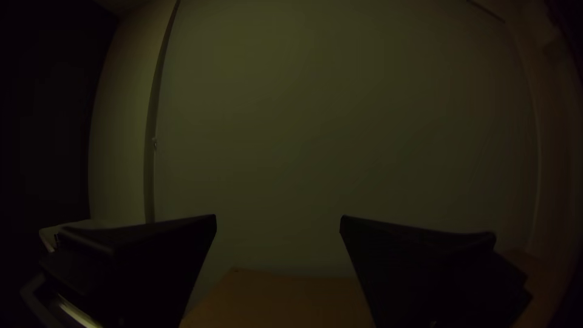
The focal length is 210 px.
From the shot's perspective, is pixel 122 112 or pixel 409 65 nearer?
pixel 409 65

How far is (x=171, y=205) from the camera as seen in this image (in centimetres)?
68.8

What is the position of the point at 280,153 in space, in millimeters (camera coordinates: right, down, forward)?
(6, -37, 619)

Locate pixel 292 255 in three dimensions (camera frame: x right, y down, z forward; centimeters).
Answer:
(4.3, 27.4, 60.6)

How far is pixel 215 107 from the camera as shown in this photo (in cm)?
65.9

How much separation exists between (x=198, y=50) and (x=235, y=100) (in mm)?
295

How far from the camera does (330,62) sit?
1.958ft

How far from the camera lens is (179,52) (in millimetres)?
700

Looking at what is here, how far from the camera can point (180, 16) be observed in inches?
28.02

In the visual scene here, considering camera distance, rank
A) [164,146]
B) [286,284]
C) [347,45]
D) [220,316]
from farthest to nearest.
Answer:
[164,146], [347,45], [286,284], [220,316]

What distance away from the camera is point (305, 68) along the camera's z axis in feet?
2.004

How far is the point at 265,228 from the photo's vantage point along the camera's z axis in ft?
2.041

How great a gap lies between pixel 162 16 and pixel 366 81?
1006 mm

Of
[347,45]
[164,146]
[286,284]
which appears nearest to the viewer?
[286,284]

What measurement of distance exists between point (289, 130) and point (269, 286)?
447mm

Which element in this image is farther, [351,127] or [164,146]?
[164,146]

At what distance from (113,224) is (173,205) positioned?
1.556 ft

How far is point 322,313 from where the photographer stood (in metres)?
0.371

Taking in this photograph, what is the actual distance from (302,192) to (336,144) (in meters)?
0.170

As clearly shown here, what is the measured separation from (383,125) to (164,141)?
74.9cm

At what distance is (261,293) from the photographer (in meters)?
0.459

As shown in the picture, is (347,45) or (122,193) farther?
(122,193)

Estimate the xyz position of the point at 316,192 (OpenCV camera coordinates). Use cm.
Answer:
(11.0, 7.4, 59.8)
